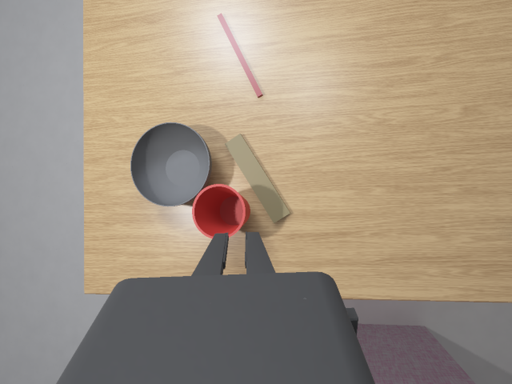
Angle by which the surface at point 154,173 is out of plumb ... 49°
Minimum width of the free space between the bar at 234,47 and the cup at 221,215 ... 5.8in
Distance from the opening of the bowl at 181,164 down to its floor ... 1.9in
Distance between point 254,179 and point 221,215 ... 3.0in
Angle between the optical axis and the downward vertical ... 11°
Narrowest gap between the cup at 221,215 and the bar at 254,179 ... 0.6in
